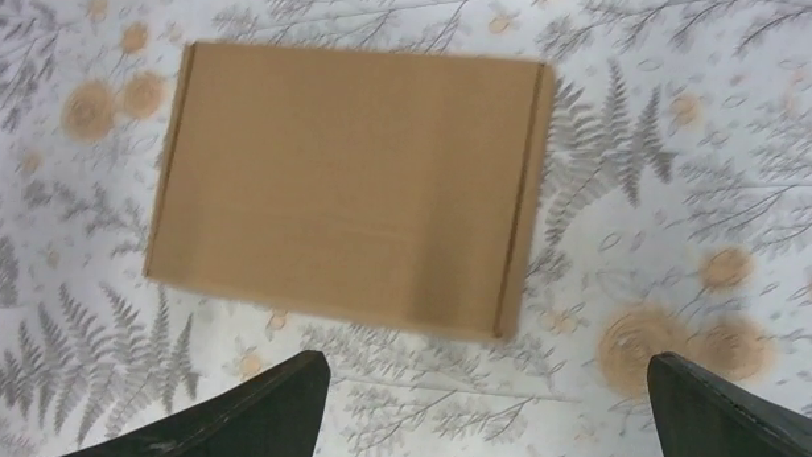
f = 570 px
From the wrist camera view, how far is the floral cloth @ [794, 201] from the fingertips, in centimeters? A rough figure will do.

about 20cm

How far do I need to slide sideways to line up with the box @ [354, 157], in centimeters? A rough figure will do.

left by 7cm

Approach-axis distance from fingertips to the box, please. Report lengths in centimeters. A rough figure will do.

about 15cm

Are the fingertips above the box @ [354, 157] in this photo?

no

